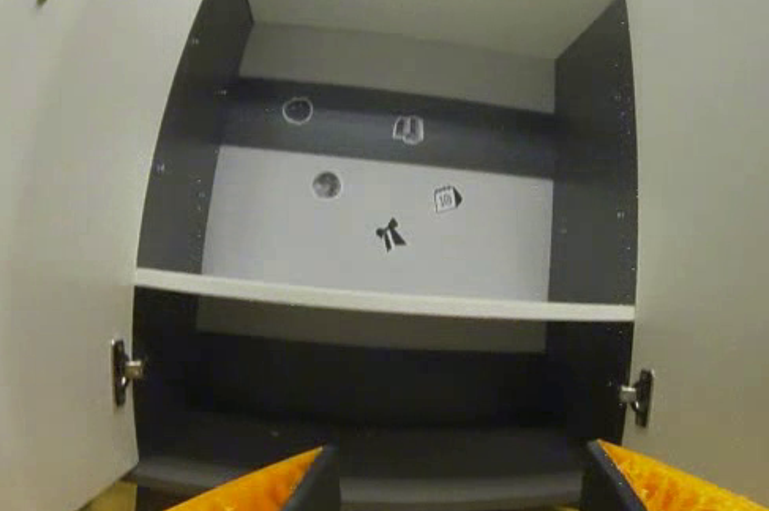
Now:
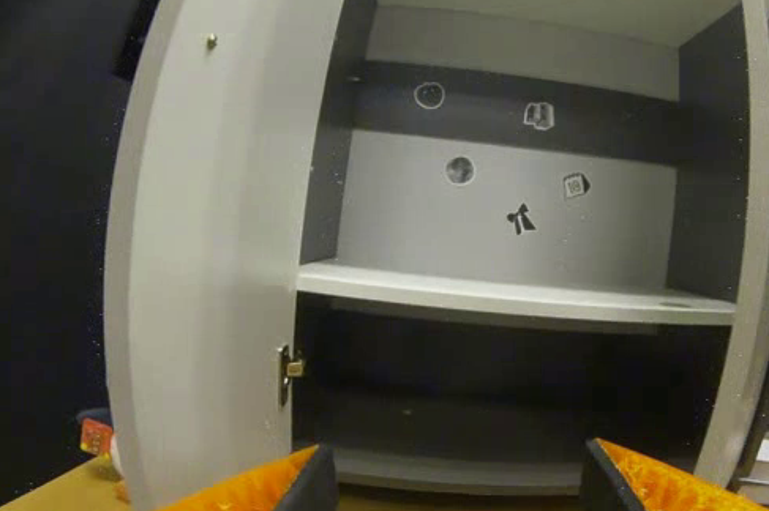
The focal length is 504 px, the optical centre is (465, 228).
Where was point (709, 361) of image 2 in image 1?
[604, 369]
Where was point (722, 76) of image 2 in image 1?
[601, 84]
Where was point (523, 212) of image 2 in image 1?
[392, 226]
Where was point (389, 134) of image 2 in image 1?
[256, 150]
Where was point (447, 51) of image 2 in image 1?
[320, 64]
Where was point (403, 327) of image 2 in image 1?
[270, 347]
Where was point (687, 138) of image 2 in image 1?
[564, 149]
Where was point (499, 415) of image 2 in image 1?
[373, 438]
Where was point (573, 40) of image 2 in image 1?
[447, 53]
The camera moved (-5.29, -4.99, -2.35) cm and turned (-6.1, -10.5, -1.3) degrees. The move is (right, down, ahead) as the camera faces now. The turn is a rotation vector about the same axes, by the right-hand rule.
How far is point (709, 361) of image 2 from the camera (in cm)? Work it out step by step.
Match in image 1: (604, 369)
Lens distortion: too large to triangulate
Estimated depth ≈ 50.9 cm
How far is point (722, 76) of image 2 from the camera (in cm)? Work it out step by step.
Match in image 1: (601, 84)
Lens distortion: too large to triangulate
Estimated depth ≈ 55.9 cm
